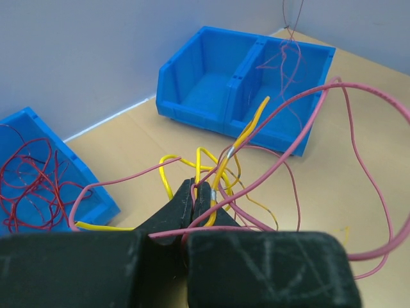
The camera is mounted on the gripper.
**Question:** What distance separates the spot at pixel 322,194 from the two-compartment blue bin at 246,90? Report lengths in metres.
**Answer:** about 0.244 m

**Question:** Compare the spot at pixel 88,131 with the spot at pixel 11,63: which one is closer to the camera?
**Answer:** the spot at pixel 11,63

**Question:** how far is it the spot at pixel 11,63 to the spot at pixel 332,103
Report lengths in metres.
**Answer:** about 0.629 m

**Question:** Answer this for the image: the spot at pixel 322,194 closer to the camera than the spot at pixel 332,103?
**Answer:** yes

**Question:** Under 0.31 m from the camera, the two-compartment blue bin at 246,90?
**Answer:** no

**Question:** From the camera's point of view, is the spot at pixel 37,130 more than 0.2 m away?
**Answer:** yes

